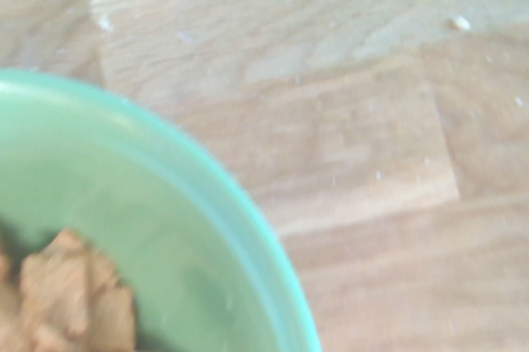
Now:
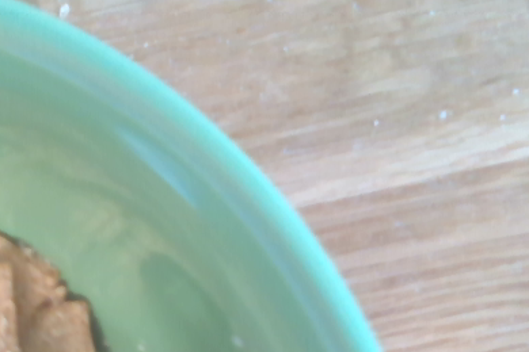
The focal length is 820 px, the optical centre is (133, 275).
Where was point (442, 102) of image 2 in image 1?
[378, 167]
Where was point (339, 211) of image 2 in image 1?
[309, 240]
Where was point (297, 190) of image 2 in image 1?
[281, 224]
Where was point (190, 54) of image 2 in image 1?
[208, 132]
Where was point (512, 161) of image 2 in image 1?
[425, 208]
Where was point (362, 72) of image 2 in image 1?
[325, 147]
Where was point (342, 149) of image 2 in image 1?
[311, 198]
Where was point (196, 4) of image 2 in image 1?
[212, 99]
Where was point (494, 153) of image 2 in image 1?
[413, 203]
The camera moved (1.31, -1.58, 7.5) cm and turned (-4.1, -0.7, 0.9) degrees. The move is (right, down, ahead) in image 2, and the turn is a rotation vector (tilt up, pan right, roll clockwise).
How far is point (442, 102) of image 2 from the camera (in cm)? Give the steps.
Match in image 1: (378, 167)
Lens distortion: small
With the camera's turn undone = (378, 167) rotated by (4.1, 0.7, -0.9) degrees = (390, 102)
Disparity in x = 390 − 442 = -52 px
Pixels from centre = 390 − 133 = 257 px
Depth = (focal length × move right − pixels from centre × move ahead) / disparity = (820 × 1.31 − 257 × 7.5) / (-52) = (1074.2 − 1927.5) / (-52) = -853.3 / (-52) = 16.4 cm
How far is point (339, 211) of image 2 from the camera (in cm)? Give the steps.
Match in image 1: (309, 240)
Lens distortion: small
With the camera's turn undone = (309, 240) rotated by (4.1, 0.7, -0.9) degrees = (320, 178)
Disparity in y = 178 − 211 = -33 px
Pixels from centre = 178 − 275 = -97 px
Depth = (focal length × move down − pixels from centre × move ahead) / disparity = (820 × (-1.58) − (-97) × 7.5) / (-33) = (-1295.6 − (-727.5)) / (-33) = -568.1 / (-33) = 17.2 cm
